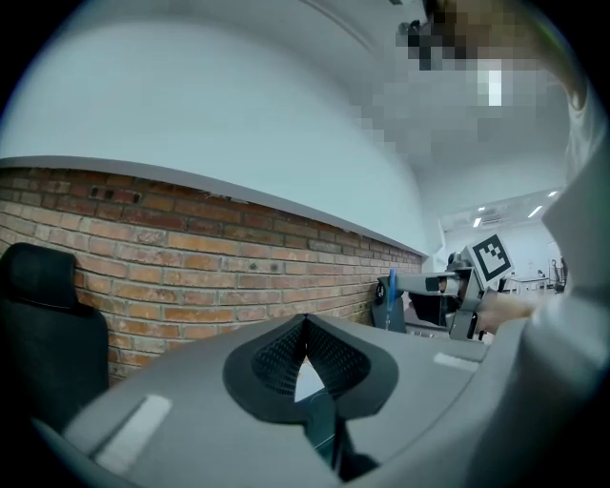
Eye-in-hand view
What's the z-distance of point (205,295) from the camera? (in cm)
That's 40 cm.
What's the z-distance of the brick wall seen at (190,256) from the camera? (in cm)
That's 39 cm.
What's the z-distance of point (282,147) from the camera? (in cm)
That's 48 cm.
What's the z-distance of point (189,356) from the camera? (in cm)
That's 5 cm.
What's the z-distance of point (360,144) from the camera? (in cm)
That's 90 cm.
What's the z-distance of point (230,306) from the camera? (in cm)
That's 44 cm.
